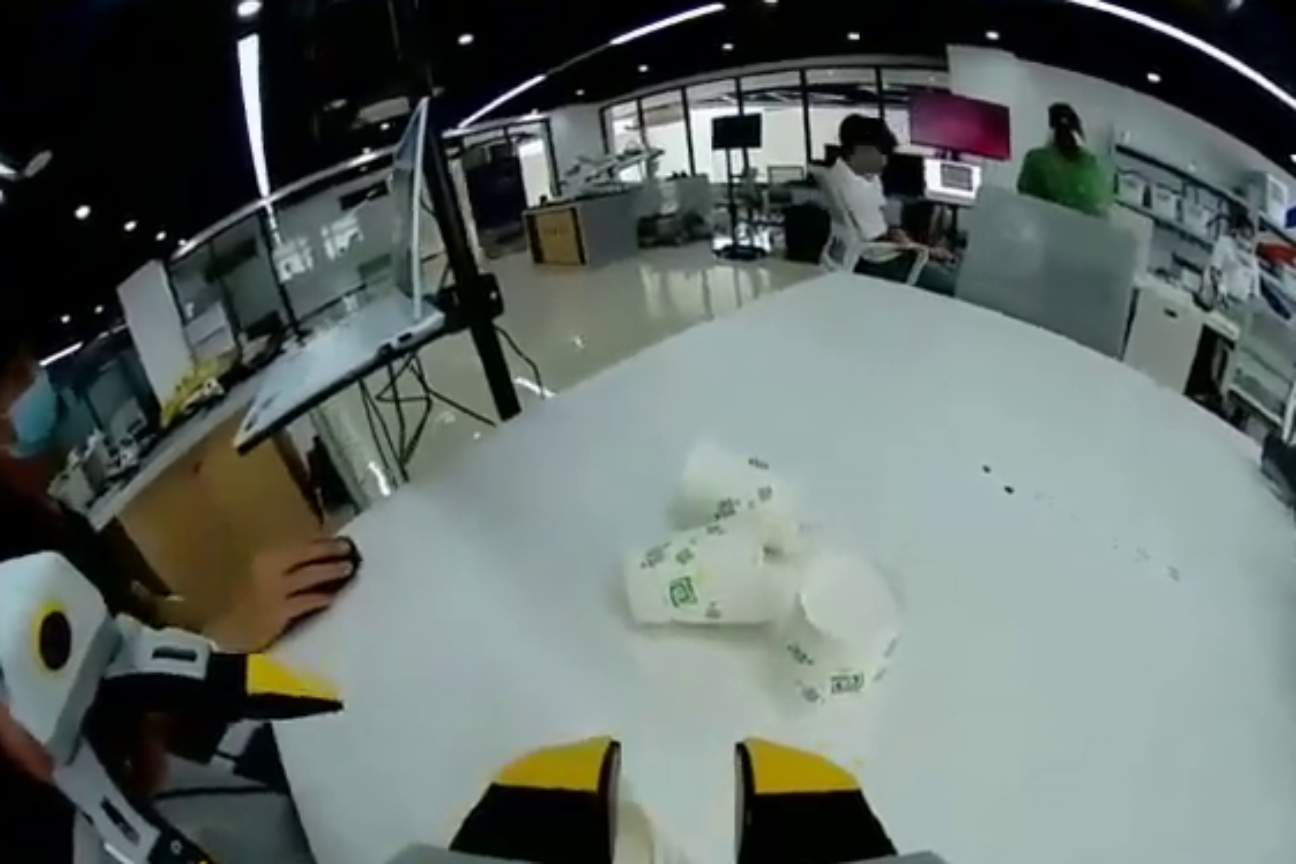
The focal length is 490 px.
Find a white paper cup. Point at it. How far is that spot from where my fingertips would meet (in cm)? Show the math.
Where the fingertips would meet: pixel (713, 704), depth ≈ 12.8 cm
White paper cup: pixel (724, 486), depth ≈ 33.5 cm
Ahead = object depth − fingertip depth = 33.5 − 12.8 = 20.7 cm
Right of the fingertips ≈ 2.4 cm
Down from the fingertips ≈ -7.0 cm
Total distance = √(ahead² + right² + down²) = √(20.7² + 2.4² + (-7.0)²) = 22.0 cm
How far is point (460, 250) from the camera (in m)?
0.52
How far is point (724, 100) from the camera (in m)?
3.96
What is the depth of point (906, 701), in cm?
25.0
